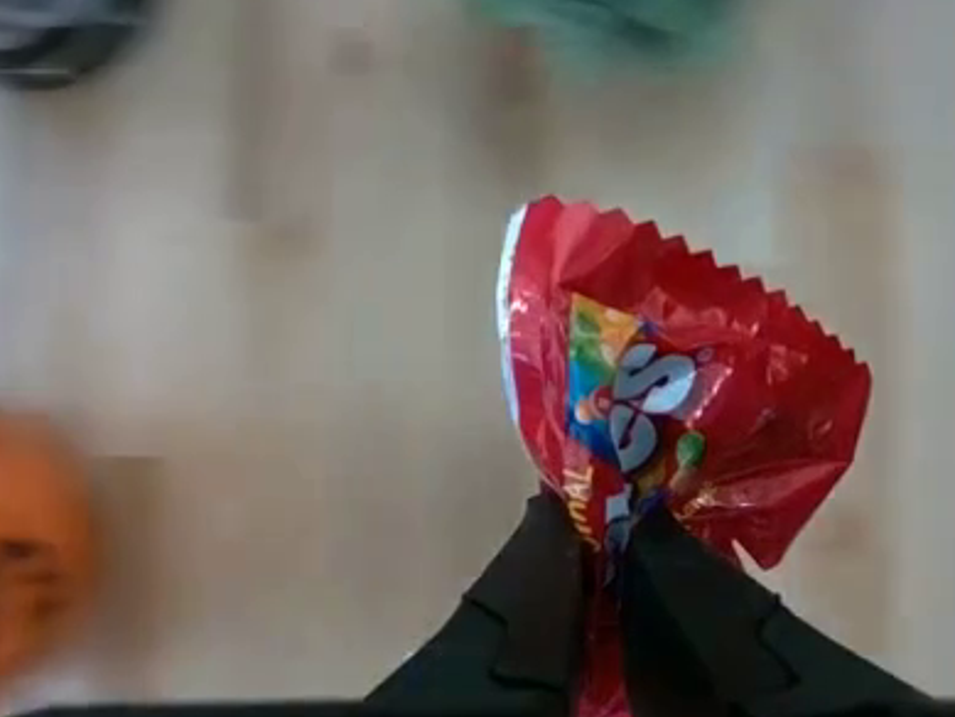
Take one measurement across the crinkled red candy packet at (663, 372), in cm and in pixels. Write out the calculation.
Actual size ≈ 3.8 cm
Edges: (580, 530), (720, 266)
Apparent size = √((720 - 580)² + (530 - 266)²) = 299 px
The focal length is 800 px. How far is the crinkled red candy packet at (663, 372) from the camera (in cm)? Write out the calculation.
Depth = focal length × actual size / apparent size = 800 × 3.8 / 299 = 10.2 cm
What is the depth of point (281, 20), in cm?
32.2
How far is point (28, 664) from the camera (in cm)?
26.6
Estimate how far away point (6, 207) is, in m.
0.323
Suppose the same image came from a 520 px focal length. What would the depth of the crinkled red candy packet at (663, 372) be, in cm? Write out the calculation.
Depth = focal length × actual size / apparent size = 520 × 3.8 / 299 = 6.6 cm
